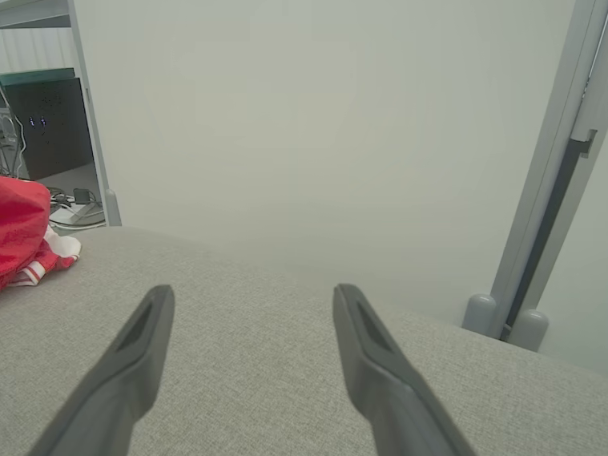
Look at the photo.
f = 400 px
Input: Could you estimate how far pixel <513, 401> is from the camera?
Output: The estimated depth of pixel <513, 401> from the camera is 29.2 centimetres.
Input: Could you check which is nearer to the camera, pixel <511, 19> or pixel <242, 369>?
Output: Weighing pixel <511, 19> against pixel <242, 369> for camera distance, the nearer is pixel <242, 369>.
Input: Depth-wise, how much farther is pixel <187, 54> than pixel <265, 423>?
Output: The additional distance from the camera to pixel <187, 54>, beyond pixel <265, 423>, is 54.5 centimetres.
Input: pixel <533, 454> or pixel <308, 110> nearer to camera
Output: From the camera's viewpoint, the closer of pixel <533, 454> and pixel <308, 110> is pixel <533, 454>.
